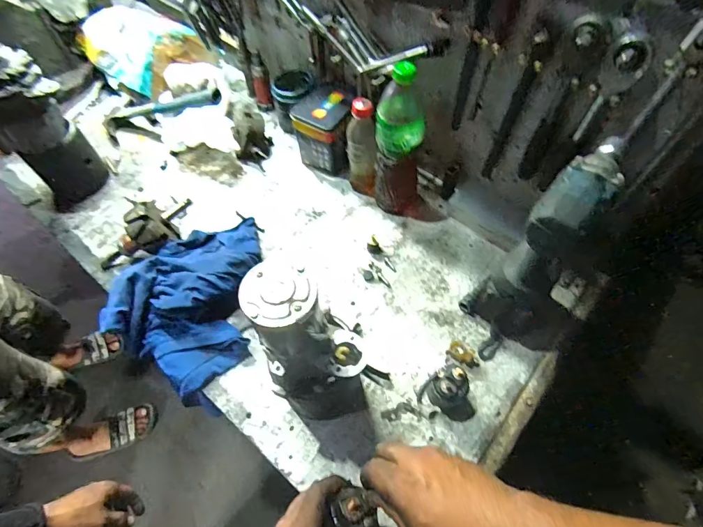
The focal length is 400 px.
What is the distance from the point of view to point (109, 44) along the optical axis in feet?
3.206

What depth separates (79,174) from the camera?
0.776 metres

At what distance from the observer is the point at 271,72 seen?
0.921 metres

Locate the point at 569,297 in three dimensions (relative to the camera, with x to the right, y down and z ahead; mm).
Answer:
(367, 57, 667)

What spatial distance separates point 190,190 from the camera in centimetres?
82.1

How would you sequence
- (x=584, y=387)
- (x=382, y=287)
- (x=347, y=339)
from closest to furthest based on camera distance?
(x=347, y=339), (x=382, y=287), (x=584, y=387)

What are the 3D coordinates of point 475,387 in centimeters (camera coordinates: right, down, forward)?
(18.5, 18.6, 59.0)

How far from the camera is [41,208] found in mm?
804

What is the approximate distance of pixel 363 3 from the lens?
630mm

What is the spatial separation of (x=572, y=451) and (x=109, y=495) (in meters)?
1.645

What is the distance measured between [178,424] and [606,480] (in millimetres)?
1591

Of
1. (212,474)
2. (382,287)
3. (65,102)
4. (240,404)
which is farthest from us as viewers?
(212,474)

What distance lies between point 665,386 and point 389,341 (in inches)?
51.74

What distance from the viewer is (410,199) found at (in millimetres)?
775

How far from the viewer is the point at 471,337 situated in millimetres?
630

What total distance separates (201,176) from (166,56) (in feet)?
1.583

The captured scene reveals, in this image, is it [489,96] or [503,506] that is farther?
[489,96]

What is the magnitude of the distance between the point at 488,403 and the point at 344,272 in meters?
0.307

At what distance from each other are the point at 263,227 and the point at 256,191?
0.100 m

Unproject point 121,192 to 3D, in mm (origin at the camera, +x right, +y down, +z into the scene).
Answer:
(-480, -148, 824)

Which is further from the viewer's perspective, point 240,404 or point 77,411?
point 77,411

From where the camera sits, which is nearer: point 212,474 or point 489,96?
point 489,96

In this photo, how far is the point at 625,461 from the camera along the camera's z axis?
142.9 cm
